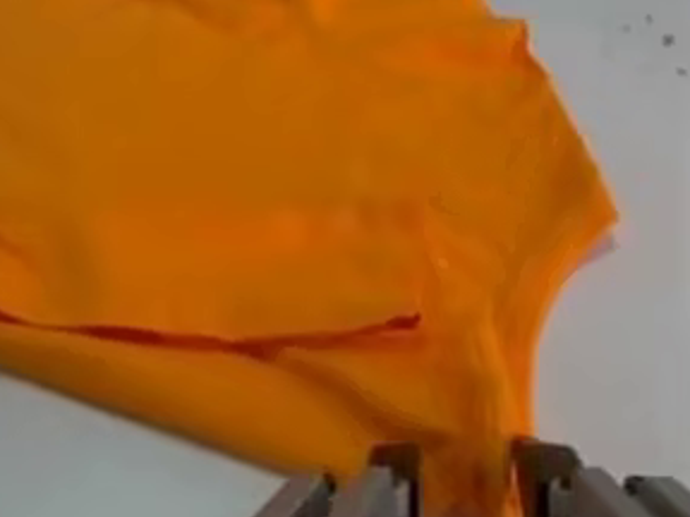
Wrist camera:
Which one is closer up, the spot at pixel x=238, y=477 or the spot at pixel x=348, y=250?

spot at pixel x=238, y=477

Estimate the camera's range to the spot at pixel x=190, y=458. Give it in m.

0.257

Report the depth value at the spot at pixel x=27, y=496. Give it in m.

0.242

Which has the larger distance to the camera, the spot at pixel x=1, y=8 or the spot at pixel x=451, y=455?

spot at pixel x=1, y=8

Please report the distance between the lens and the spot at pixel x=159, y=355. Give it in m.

0.280

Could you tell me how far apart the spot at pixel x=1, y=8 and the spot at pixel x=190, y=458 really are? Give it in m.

0.294

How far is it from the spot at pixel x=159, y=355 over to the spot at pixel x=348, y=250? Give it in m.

0.085

